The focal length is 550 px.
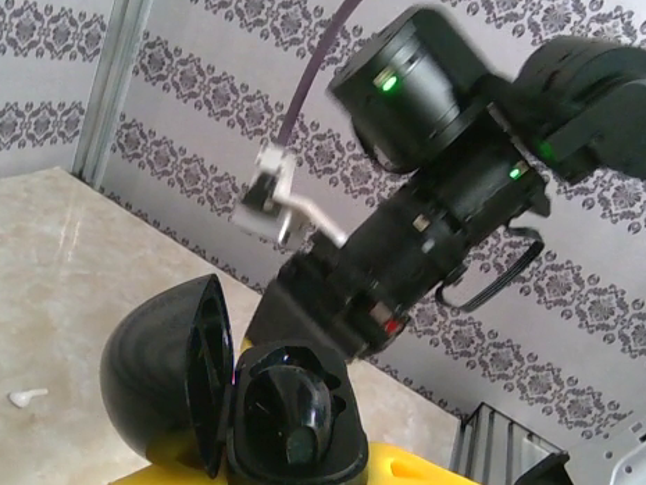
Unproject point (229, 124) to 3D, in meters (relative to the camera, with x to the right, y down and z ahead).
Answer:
(-0.140, -0.175, 0.820)

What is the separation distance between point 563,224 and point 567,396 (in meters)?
0.24

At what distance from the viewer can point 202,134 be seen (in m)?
0.84

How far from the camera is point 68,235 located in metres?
0.70

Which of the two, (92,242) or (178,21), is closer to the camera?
(92,242)

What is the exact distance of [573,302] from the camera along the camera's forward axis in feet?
2.37

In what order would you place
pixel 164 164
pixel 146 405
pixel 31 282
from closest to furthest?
pixel 146 405 < pixel 31 282 < pixel 164 164

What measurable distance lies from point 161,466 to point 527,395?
0.78 metres

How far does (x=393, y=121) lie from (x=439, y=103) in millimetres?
24

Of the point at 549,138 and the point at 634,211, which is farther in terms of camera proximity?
the point at 634,211

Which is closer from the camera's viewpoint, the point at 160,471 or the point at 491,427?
the point at 160,471

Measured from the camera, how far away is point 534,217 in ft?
2.33

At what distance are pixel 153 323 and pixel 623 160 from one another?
278 mm

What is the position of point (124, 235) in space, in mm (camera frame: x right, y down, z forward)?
(-281, -10, 759)

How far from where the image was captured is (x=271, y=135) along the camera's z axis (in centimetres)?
80.2

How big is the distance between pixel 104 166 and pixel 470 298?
0.62m

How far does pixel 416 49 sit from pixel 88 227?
59.3 cm

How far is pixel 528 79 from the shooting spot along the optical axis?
30.9 centimetres

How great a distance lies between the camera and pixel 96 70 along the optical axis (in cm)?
83.2

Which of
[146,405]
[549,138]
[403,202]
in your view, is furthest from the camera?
[403,202]

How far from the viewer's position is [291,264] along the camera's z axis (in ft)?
0.98

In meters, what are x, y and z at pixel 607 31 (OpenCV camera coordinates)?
(0.321, -0.238, 0.646)

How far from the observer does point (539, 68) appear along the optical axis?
1.012ft
